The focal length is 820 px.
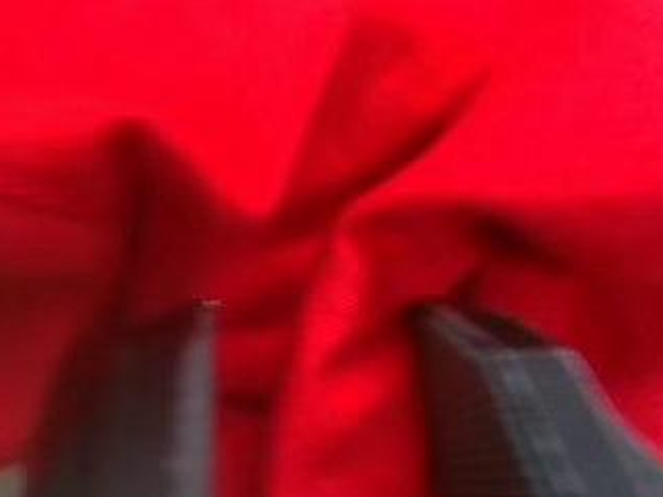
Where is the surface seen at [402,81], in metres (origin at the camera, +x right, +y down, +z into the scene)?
(0.008, -0.018, 0.092)

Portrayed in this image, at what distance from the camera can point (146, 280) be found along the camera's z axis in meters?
0.08

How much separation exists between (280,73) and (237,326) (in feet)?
0.09

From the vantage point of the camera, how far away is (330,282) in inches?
3.47

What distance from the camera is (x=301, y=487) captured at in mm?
81

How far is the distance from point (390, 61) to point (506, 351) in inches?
1.36

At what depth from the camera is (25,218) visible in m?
0.07

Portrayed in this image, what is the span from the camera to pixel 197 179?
7.4 cm

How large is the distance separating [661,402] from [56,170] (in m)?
0.07

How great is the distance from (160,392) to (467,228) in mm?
41

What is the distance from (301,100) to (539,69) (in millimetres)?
27

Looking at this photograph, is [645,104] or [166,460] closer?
[166,460]

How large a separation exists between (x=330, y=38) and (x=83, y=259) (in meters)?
0.04

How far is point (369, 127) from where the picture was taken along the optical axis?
9.1 cm

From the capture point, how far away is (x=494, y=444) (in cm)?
7.2

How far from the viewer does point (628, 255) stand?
89 mm

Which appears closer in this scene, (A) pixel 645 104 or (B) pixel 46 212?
(B) pixel 46 212

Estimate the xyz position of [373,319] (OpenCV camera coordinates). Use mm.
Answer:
(4, 8, 89)

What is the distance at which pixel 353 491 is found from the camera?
82 millimetres

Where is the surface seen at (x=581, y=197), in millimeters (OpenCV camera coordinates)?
(25, -5, 86)
